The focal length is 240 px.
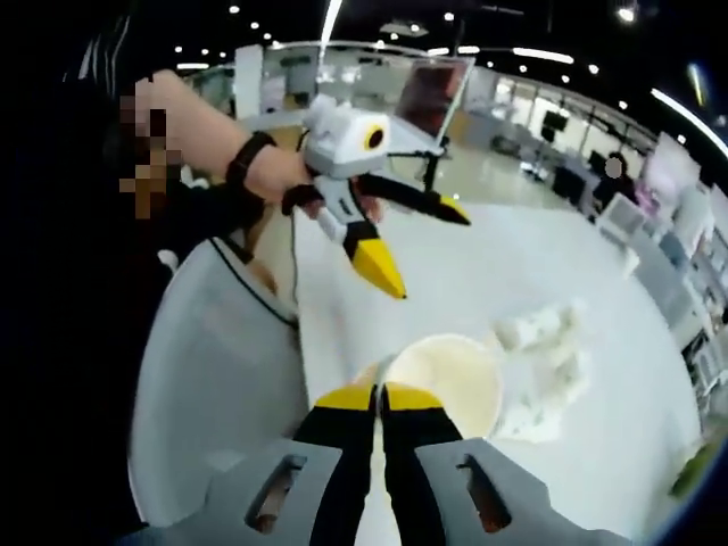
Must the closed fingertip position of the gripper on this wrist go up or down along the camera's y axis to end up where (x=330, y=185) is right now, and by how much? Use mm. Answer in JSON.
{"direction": "up", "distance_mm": 140}

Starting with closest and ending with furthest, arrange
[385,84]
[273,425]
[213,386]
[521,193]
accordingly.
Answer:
[213,386]
[273,425]
[521,193]
[385,84]

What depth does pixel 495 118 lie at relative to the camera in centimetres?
368.4

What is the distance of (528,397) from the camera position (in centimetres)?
22.2

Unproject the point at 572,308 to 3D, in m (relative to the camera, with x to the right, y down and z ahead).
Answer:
(0.310, 0.051, 0.288)

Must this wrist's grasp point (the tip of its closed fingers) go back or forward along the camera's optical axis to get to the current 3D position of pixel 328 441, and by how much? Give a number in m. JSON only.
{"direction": "back", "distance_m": 0.066}

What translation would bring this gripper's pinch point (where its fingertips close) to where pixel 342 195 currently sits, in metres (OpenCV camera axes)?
(-0.042, -0.129, 0.081)

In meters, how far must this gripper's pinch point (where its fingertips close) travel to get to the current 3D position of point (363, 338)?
0.200

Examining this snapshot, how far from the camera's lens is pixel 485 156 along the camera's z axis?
395.5 centimetres

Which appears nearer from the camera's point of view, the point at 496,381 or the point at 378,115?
the point at 496,381

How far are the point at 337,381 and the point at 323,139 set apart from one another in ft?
0.883

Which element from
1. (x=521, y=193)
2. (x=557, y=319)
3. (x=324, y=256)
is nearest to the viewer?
(x=557, y=319)

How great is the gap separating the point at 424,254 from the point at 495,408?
0.376 meters

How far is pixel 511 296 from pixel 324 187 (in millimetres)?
379

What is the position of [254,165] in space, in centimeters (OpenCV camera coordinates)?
(-14.7, -13.3, 24.0)

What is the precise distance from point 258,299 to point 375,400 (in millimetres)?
226

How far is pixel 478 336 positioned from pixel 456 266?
154mm

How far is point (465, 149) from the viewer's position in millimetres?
4063

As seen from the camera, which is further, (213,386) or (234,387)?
(234,387)

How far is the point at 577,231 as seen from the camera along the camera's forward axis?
2.241ft

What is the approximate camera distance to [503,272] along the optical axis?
451mm

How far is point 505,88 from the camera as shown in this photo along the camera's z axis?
322.4cm

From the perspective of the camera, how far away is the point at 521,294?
412 millimetres

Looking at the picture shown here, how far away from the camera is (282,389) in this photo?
256 mm

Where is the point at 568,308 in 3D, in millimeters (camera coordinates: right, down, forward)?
(311, 52, 301)

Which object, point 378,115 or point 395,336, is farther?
point 395,336

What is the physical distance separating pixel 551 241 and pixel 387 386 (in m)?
0.715
